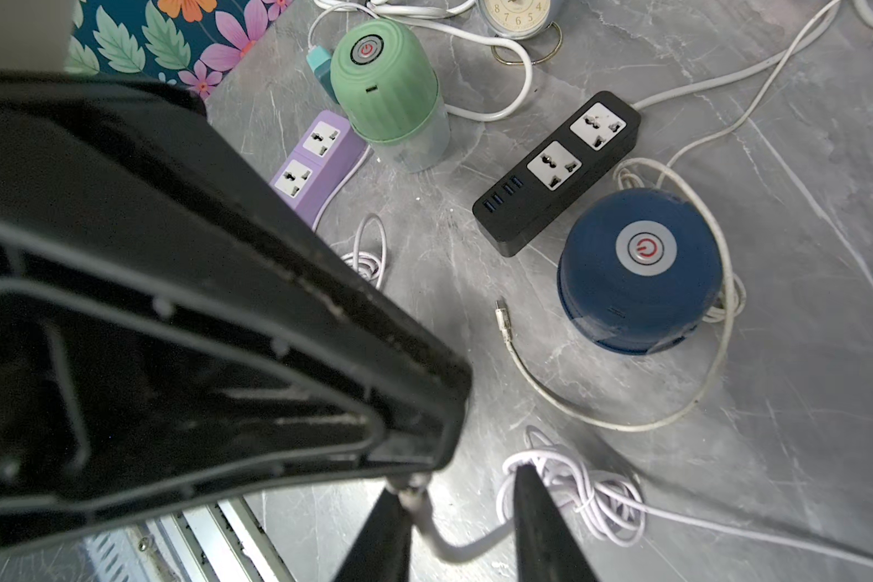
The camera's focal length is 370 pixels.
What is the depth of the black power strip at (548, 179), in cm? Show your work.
Physical size: about 16.1 cm
Edges: (485, 236), (630, 107)
Size in the image = sqrt((630 - 485)^2 + (236 - 107)^2) = 194 px
Depth = focal length * physical size / size in the image = 370 * 16.1 / 194 = 30.7 cm
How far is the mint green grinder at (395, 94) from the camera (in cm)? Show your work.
Physical size: about 8.1 cm
Edges: (349, 118), (435, 75)
Size in the image = sqrt((435 - 349)^2 + (118 - 75)^2) = 96 px
Depth = focal length * physical size / size in the image = 370 * 8.1 / 96 = 31.2 cm
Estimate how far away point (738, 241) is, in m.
0.293
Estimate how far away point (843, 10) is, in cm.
32.8
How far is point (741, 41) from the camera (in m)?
0.344
